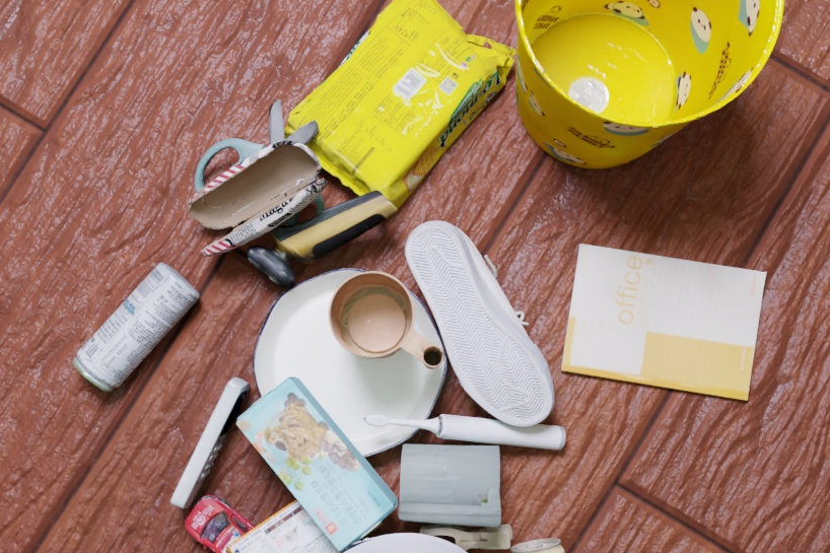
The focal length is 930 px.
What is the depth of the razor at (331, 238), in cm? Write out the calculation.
Edge pixels: (262, 272), (378, 191)
Real span parallel to the image plane ≈ 15.1 cm
Span in pixels = √((378 − 262)² + (272 − 191)²) = 141 px
Distance = focal length × real span / span in pixels = 930 × 15.1 / 141 = 99.6 cm
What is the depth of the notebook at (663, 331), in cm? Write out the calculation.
Edge pixels: (568, 309), (756, 337)
Real span parallel to the image plane ≈ 20.9 cm
Span in pixels = √((756 − 568)² + (337 − 309)²) = 190 px
Distance = focal length × real span / span in pixels = 930 × 20.9 / 190 = 102.3 cm
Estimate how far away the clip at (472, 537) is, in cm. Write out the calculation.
Edge pixels: (420, 531), (512, 531)
Real span parallel to the image plane ≈ 9.9 cm
Span in pixels = 512 − 420 = 92 px
Distance = focal length × real span / span in pixels = 930 × 9.9 / 92 = 100.1 cm
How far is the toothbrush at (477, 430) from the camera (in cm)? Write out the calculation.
Edge pixels: (365, 418), (566, 439)
Real span parallel to the image plane ≈ 21.3 cm
Span in pixels = √((566 − 365)² + (439 − 418)²) = 202 px
Distance = focal length × real span / span in pixels = 930 × 21.3 / 202 = 98.1 cm
